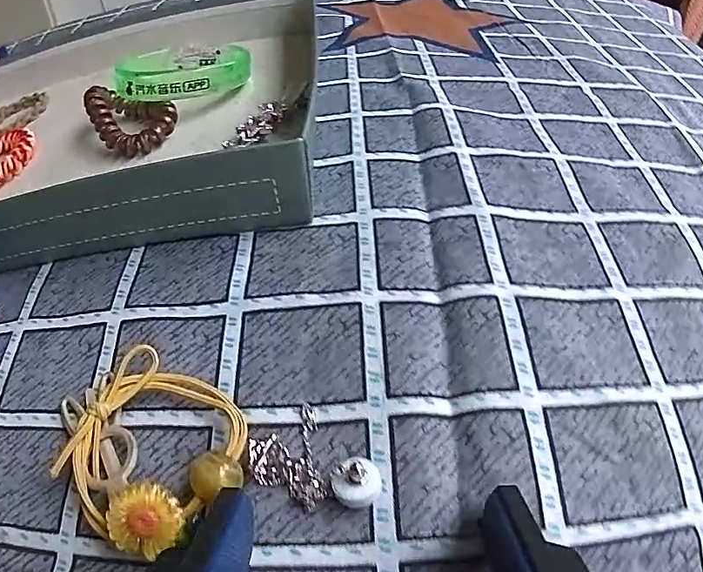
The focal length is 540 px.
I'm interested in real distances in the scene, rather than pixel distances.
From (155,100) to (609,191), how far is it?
211mm

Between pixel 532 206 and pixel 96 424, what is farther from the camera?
pixel 532 206

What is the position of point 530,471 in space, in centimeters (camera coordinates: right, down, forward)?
(4.6, 4.6, 12.5)

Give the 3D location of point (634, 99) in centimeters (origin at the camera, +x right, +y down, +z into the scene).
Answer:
(15.7, -11.1, 26.0)

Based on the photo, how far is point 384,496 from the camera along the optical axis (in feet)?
0.407

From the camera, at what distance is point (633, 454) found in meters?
0.125

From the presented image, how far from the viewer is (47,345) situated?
0.166 m

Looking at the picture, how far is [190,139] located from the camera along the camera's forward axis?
241 mm

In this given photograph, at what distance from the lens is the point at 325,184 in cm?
21.3

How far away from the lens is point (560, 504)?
119 mm

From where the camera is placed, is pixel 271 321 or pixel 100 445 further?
pixel 271 321

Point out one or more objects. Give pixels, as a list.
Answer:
- pendant chain (358, 482)

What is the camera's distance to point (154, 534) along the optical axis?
0.110 metres

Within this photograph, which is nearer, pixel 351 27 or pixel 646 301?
pixel 646 301

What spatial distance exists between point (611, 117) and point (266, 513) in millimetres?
247

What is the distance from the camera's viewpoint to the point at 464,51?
11.94 inches

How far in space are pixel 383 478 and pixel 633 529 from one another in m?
0.067

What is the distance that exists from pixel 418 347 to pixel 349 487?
0.049 m
